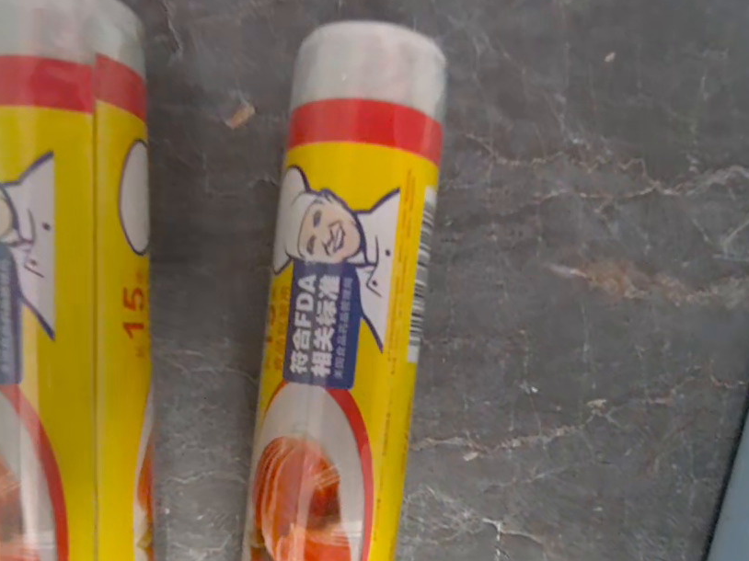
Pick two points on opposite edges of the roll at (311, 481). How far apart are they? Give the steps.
Real size ~ 3.7 cm
Edges: (252, 475), (402, 492)
Size in pixels = sqrt((402 - 252)**2 + (492 - 475)**2) = 151 px
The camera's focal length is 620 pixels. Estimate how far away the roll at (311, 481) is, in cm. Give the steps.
Depth = focal length * real size / size in pixels = 620 * 3.7 / 151 = 15.2 cm
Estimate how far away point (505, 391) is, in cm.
19.8
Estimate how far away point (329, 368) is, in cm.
14.4
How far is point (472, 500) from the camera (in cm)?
19.7
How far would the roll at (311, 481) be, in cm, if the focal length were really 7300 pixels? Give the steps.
Depth = focal length * real size / size in pixels = 7300 * 3.7 / 151 = 178.9 cm
